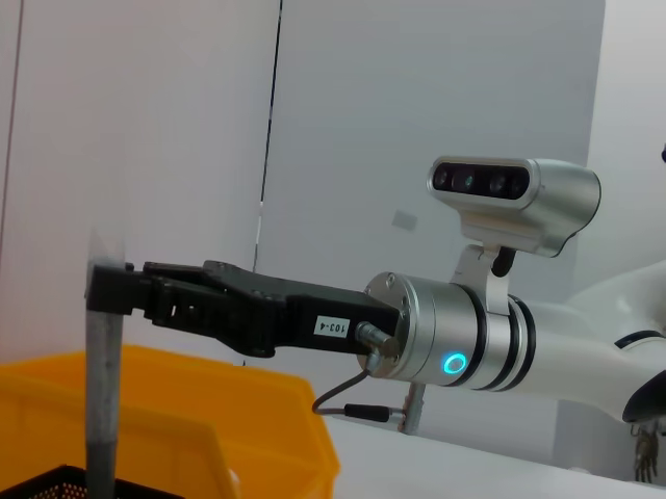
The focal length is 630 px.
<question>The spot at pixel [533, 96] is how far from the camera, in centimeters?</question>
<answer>The depth is 75.6 centimeters.</answer>
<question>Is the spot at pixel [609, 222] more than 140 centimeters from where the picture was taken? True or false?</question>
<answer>True</answer>
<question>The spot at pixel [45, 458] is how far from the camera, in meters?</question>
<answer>Approximately 0.423 meters.</answer>
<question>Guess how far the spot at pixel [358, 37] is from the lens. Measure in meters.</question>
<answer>Estimated at 0.818 meters.</answer>
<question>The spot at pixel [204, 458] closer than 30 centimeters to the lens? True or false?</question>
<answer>False</answer>
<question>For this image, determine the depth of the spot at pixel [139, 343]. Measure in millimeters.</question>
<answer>660 millimeters, roughly.</answer>
